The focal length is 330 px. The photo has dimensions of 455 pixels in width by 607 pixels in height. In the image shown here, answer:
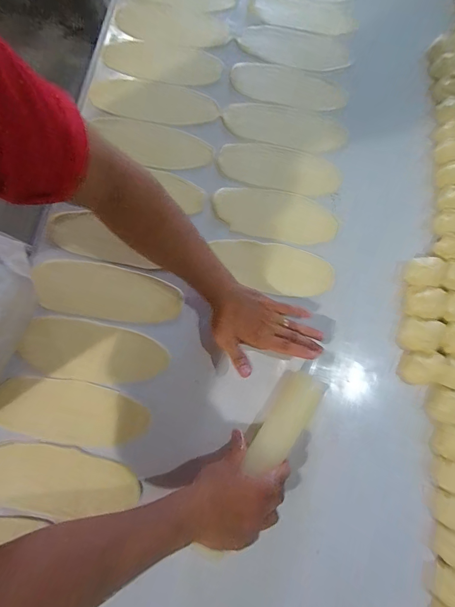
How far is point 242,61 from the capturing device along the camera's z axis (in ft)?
2.126

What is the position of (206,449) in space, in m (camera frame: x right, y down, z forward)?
(-0.030, 0.213, 0.490)

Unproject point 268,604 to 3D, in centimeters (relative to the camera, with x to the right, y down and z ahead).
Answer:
(7.1, 52.6, 59.5)

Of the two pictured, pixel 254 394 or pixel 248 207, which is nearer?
pixel 254 394

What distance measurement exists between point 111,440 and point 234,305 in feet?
0.866

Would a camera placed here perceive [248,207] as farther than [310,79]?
No

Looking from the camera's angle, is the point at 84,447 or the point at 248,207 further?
the point at 248,207

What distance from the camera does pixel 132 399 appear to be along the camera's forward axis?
1.656ft

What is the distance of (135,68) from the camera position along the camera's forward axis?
64.4 centimetres

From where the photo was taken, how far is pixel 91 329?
523 mm

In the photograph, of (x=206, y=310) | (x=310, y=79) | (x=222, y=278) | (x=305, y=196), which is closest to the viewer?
(x=222, y=278)

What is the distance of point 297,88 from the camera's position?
64.5cm

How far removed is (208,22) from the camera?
26.84 inches

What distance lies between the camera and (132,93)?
626mm

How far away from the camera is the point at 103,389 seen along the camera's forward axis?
0.505m

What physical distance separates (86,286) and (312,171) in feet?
1.441

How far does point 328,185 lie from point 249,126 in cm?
18.6

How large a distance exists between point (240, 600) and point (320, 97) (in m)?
0.945

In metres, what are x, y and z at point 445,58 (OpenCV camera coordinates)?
(0.431, -0.485, 0.644)

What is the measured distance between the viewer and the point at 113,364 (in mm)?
516

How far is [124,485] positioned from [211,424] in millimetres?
155

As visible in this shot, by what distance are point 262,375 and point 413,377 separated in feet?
0.785

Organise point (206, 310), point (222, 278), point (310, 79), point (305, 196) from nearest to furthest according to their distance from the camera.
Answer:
point (222, 278) < point (206, 310) < point (305, 196) < point (310, 79)
